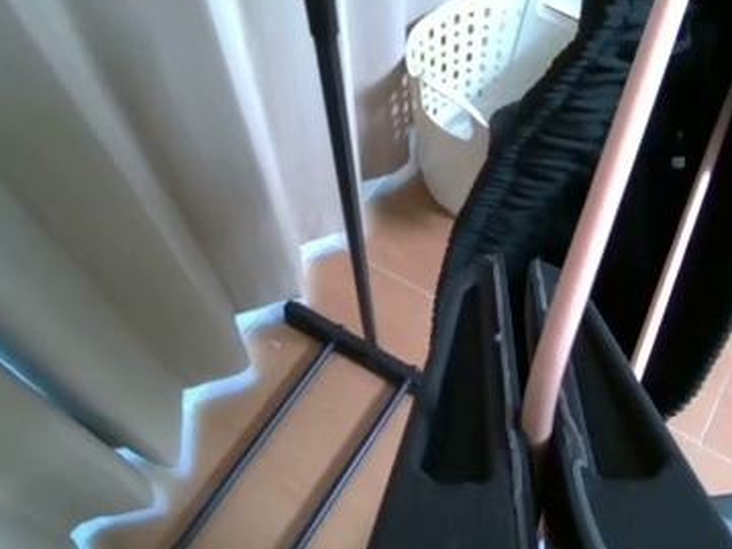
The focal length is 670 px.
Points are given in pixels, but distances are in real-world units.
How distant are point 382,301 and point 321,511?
1.420 feet

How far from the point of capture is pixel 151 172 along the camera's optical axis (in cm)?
83.8

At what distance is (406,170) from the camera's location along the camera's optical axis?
150.3 cm

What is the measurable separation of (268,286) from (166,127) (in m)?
0.465

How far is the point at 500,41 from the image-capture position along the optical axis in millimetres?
1268

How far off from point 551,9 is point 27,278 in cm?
105.6

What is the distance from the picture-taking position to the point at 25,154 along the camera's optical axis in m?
0.691

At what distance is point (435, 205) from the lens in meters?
1.483

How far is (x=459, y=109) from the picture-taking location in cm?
122.6

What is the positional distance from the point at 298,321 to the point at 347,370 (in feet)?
0.452

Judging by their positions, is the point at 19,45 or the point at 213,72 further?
the point at 213,72

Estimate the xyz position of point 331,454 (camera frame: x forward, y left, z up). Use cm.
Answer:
(119.5, 5.9, -32.2)

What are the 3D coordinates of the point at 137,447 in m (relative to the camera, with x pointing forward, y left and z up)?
(1.065, 0.345, -0.268)

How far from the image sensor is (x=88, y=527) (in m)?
1.159

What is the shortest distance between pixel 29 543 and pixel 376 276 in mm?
742

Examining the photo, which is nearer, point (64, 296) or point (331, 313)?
point (64, 296)

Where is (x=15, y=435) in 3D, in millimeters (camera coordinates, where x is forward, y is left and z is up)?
(846, 411, -194)

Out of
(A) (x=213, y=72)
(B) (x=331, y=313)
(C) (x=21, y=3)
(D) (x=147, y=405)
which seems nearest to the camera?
(C) (x=21, y=3)

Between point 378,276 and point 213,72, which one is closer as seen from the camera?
point 213,72

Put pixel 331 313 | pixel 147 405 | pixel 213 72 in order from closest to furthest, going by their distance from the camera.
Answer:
pixel 213 72
pixel 147 405
pixel 331 313

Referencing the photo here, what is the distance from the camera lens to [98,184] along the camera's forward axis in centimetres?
77.6

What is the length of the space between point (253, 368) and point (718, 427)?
0.893 metres

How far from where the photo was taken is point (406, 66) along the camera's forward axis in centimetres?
114.2
